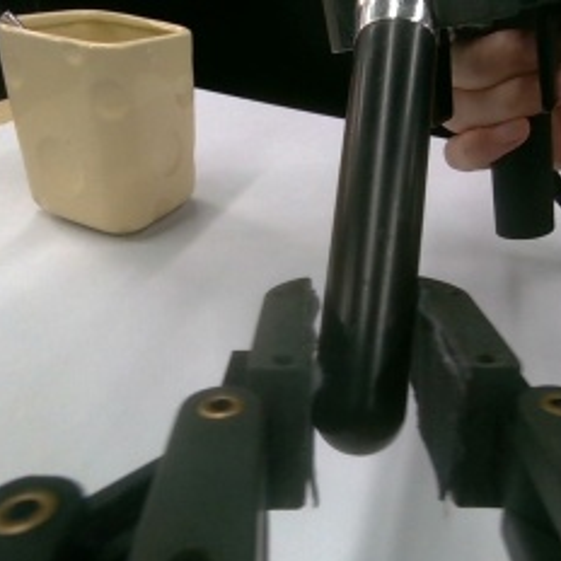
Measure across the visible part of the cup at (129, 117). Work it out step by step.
True span: about 9.6 cm
Opposite edges: (13, 117), (192, 117)
Span in pixels = 192 - 13 = 179 px
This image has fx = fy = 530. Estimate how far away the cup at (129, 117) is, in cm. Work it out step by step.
Distance from the camera = focal length * true span / span in pixels = 530 * 9.6 / 179 = 28.4 cm
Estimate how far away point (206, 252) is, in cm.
31.0
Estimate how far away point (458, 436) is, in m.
0.074
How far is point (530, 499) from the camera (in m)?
0.065
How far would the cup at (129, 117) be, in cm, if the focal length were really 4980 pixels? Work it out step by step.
Distance from the camera = focal length * true span / span in pixels = 4980 * 9.6 / 179 = 267.1 cm
